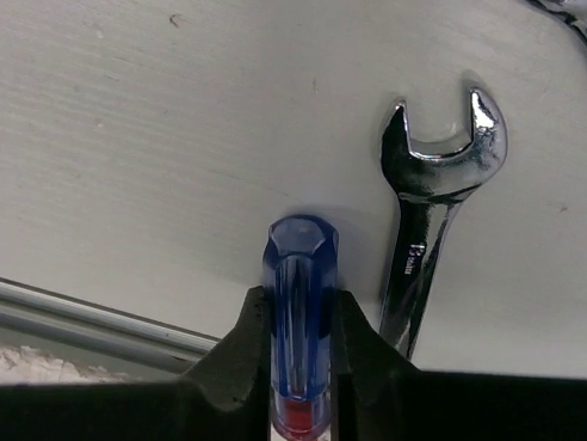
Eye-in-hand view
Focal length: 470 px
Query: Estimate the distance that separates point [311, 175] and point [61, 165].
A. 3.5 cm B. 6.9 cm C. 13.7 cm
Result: B.
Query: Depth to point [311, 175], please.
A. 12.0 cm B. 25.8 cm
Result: A.
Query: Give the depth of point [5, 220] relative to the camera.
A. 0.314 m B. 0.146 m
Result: B.
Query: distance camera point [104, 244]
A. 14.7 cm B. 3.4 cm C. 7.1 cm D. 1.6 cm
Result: A.
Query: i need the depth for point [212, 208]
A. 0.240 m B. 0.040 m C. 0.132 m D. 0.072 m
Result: C.
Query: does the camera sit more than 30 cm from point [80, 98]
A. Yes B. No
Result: B.
